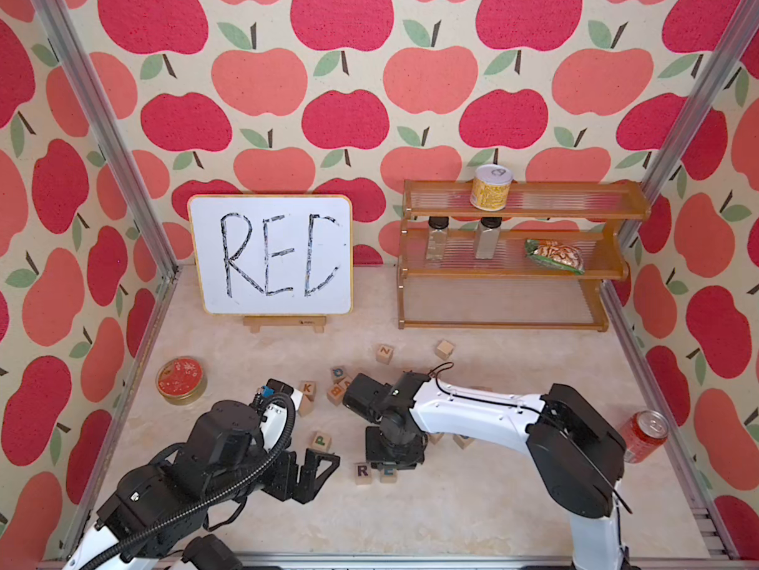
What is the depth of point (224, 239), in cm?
99.1
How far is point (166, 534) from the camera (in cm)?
45.4
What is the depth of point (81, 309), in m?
0.894
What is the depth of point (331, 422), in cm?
94.9
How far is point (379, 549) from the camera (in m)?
0.798
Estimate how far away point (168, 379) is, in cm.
97.1
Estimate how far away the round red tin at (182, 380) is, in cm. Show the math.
Actual span ≈ 10.2 cm
Opposite edges: (158, 389), (206, 371)
Span in the image = √((206 − 158)² + (389 − 371)²) = 51 px
Focal length ≈ 460 px
Distance = focal length × actual span ÷ span in the image = 460 × 10.2 ÷ 51 = 92.0 cm
